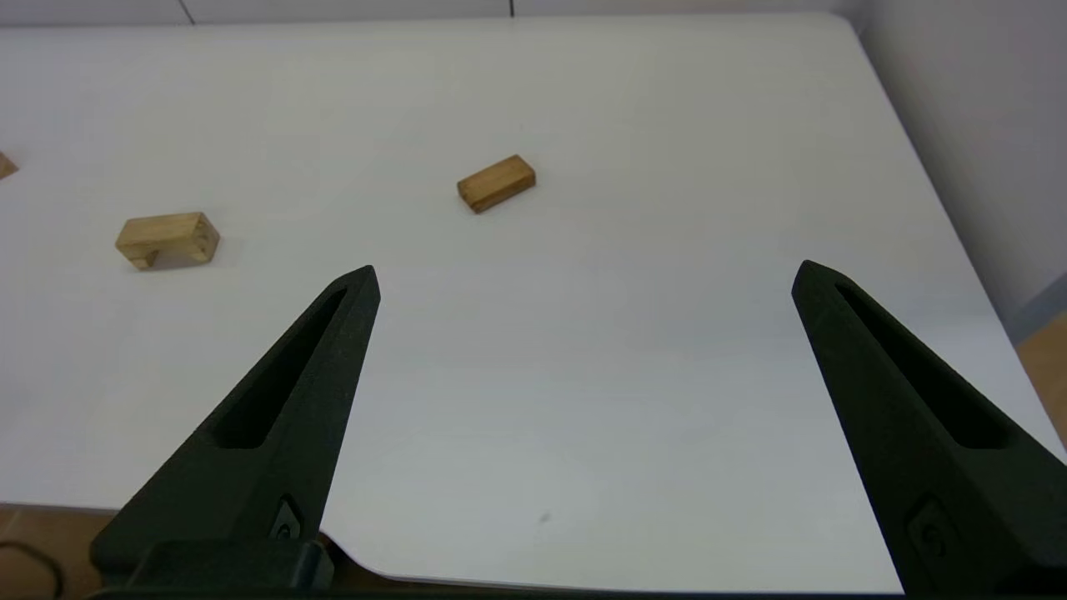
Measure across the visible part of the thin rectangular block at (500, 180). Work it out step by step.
Real size ≈ 6.8 cm
Opposite edges: (462, 200), (530, 166)
Size in the image = √((530 - 462)² + (200 - 166)²) = 76 px
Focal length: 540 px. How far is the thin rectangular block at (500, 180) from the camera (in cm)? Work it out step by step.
Distance = focal length · real size / size in the image = 540 · 6.8 / 76 = 48.3 cm
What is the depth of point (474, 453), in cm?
35.3
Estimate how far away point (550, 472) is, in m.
0.35
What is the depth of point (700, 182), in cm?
49.3
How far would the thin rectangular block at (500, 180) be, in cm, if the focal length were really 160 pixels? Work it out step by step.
Distance = focal length · real size / size in the image = 160 · 6.8 / 76 = 14.3 cm
